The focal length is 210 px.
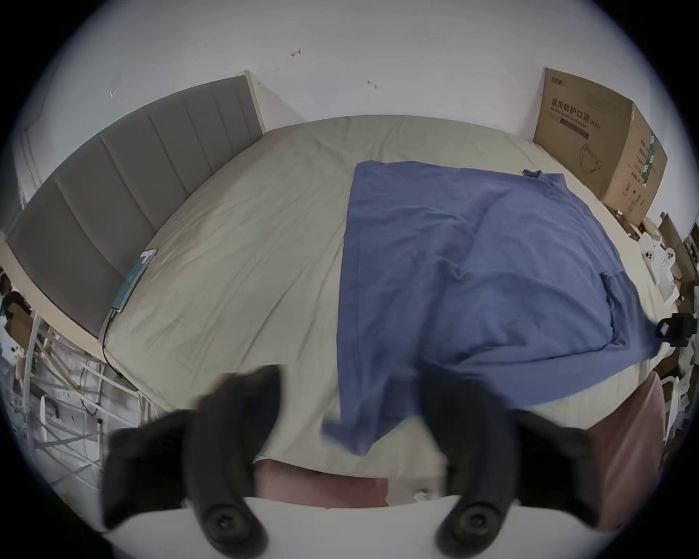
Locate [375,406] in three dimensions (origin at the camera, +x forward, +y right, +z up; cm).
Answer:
(14.1, 2.0, -9.8)

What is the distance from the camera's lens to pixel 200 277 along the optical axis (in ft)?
0.841

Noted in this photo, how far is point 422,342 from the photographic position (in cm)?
17.2

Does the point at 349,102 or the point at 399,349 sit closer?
the point at 399,349

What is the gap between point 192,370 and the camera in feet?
0.560

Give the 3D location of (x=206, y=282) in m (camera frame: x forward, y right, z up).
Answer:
(0.248, -0.203, -0.002)

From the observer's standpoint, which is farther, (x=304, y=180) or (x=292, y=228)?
(x=304, y=180)

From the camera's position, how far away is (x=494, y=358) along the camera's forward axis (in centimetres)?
14.7

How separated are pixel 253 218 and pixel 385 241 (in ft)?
0.751

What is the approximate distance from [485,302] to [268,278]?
0.248 m

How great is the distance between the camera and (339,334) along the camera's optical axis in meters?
0.188

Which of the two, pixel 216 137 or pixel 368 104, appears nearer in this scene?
pixel 216 137

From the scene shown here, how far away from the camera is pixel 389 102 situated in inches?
28.75

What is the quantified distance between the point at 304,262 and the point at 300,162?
340 mm

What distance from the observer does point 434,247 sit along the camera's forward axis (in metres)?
0.238

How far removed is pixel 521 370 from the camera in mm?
135

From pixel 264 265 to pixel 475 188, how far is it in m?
0.385
